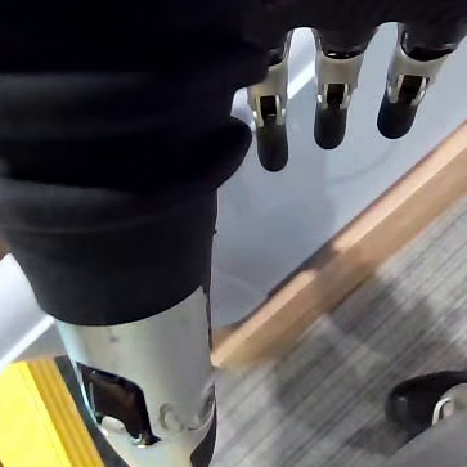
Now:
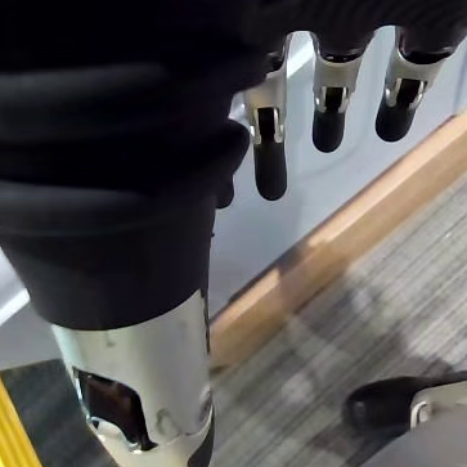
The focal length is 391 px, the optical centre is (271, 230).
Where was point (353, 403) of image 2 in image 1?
[395, 398]
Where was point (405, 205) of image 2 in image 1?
[441, 196]
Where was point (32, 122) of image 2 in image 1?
on the gripper
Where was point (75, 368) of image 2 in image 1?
on the gripper
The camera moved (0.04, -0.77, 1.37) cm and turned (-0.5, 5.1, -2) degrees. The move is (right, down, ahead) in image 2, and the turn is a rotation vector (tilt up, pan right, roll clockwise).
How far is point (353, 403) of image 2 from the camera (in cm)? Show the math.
Match in image 1: (395, 398)
Lens distortion: small
Corrected for the turn = (395, 398) rotated by (0.5, -5.1, 2) degrees = (352, 394)
Parallax in y = 394 - 403 = -9 px, too small to triangulate
Depth by eye ≈ 52.9 cm
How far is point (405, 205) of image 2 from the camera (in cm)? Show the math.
Match in image 1: (441, 196)
Lens distortion: small
Corrected for the turn = (441, 196) rotated by (0.5, -5.1, 2) degrees = (402, 199)
Parallax in y = 199 - 205 = -6 px, too small to triangulate
Depth by eye ≈ 50.2 cm
